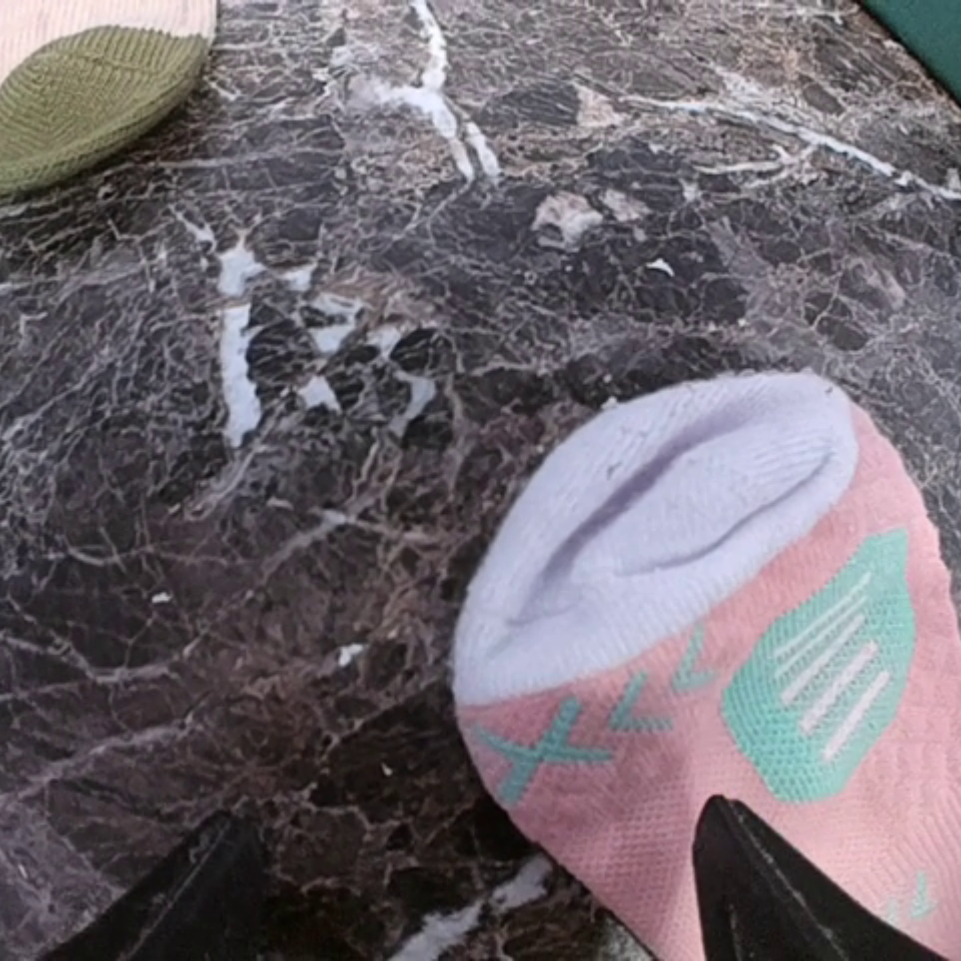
Q: My hand camera: how far up or down to the sock near (709, 609) from my aim? Reply in plain English.
A: That's 1.4 inches up, gripper frame.
Q: Ignoring left-right and up-down, how far ahead of the fingers along the gripper's axis is the sock near (709, 609)? Reply in plain English.
A: The sock near (709, 609): 0.3 inches.
Q: What's the sideways correction so the jaws line up with the sock near (709, 609)? Reply in plain English.
A: Something like 1.2 inches right.
